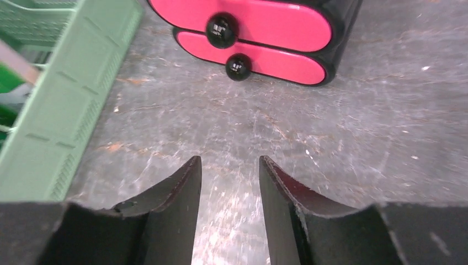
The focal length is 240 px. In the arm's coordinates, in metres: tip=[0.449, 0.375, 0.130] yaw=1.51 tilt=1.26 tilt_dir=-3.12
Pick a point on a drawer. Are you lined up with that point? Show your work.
Drawer: pixel (303, 26)
Going straight down, the gripper lands at: (258, 186)
Offset right in the image ≈ 0.055 m
Offset up in the image ≈ 0.105 m
Image right, in the arm's axes = (cos(yaw), sin(yaw)) = (cos(1.51), sin(1.51)) = (0.061, 0.998)
Image up, in the arm's axes = (-sin(yaw), cos(yaw)) = (-0.998, 0.061)
Move = offset right × image right + offset up × image up = 0.055 × (0.061, 0.998) + 0.105 × (-0.998, 0.061) = (-0.101, 0.061) m
New position = tip + move = (0.449, 0.375) + (-0.101, 0.061) = (0.348, 0.436) m
Distance to move = √((-0.101)² + 0.061²) = 0.118 m
Lined up (within 0.02 m)? 0.118 ≥ 0.02, so no
